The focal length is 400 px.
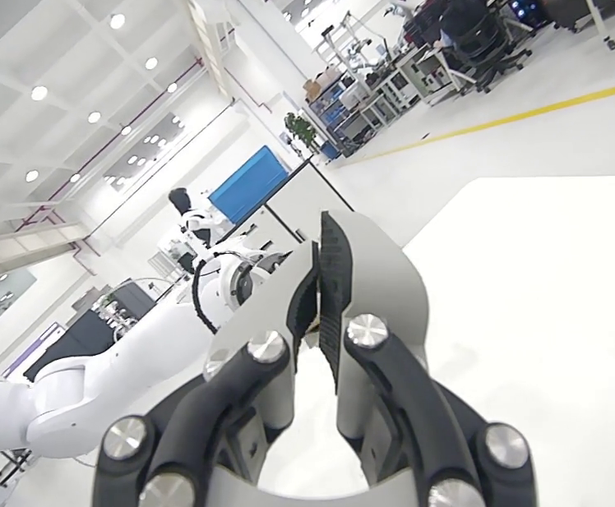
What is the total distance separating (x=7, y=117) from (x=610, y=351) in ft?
19.022

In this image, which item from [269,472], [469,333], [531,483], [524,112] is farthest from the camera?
[524,112]

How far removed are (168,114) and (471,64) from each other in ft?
16.163

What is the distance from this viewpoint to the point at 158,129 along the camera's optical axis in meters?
6.736

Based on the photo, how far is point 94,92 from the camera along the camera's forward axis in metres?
5.460

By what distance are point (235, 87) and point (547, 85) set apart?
5.060m

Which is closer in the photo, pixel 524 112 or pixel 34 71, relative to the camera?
pixel 524 112

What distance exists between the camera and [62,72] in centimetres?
456.4

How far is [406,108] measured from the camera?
657.2 cm

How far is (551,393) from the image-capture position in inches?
12.86

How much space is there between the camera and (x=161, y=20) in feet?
17.595

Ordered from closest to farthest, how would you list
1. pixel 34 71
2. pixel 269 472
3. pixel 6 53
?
pixel 269 472
pixel 6 53
pixel 34 71

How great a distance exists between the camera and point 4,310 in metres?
5.768

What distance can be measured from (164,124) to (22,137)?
239.9cm

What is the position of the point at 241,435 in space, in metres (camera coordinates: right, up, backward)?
(-0.013, -0.037, -0.079)

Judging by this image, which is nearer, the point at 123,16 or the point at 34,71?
the point at 34,71

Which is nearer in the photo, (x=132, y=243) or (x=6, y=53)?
(x=6, y=53)

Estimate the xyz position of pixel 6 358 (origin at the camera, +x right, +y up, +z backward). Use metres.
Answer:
(-4.302, -1.518, -5.377)

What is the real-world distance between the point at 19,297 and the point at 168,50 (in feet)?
15.107

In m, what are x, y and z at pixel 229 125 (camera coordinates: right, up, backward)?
(-1.330, 2.282, -6.818)

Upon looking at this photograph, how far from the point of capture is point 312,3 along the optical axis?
666.9cm

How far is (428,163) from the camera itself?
4.014 metres

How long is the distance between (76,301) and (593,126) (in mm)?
6676
